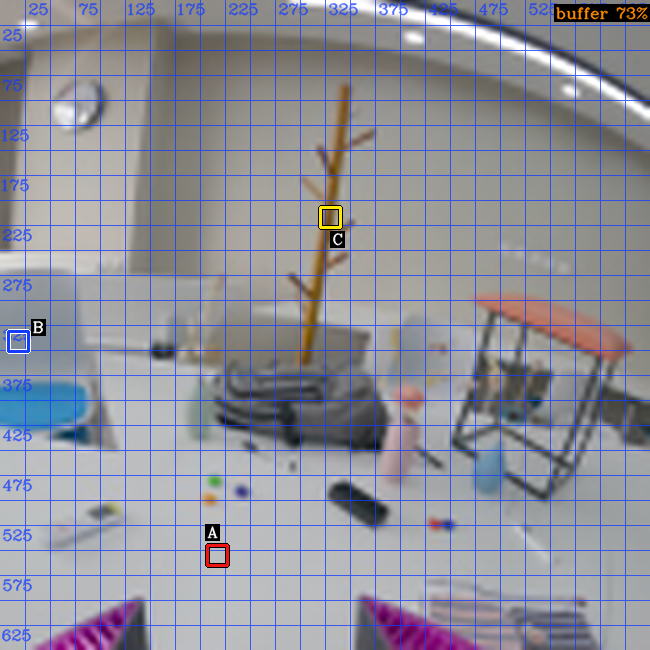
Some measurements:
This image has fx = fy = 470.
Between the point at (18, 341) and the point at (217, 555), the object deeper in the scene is the point at (18, 341).
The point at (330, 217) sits 1.6 meters from the camera.
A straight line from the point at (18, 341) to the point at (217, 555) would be 1.1 meters long.
